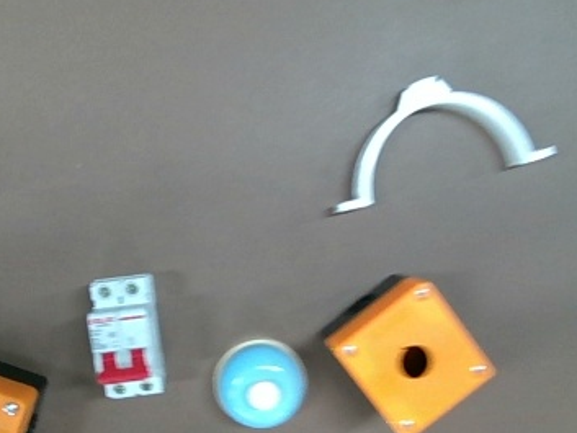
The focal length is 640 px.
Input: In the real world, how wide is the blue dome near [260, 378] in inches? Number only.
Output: 2.4
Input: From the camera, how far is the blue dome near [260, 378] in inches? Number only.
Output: 16.5
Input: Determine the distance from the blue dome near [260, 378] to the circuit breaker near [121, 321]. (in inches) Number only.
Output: 3.9
